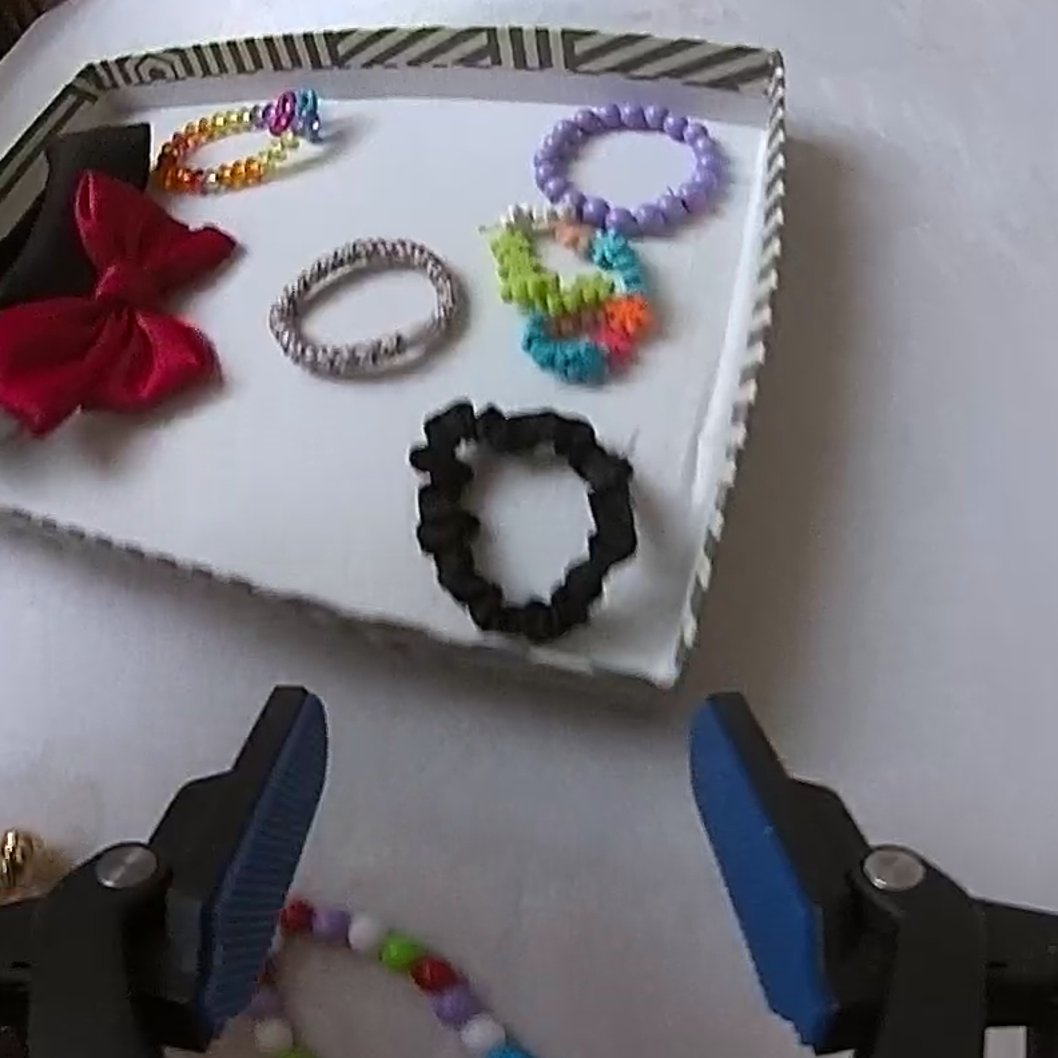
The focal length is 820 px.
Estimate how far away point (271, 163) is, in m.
0.305
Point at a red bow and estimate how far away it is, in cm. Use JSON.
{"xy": [110, 351], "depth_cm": 25.1}
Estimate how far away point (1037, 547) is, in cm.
19.1
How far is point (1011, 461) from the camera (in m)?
0.204
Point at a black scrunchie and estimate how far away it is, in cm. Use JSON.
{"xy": [540, 430], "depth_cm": 21.6}
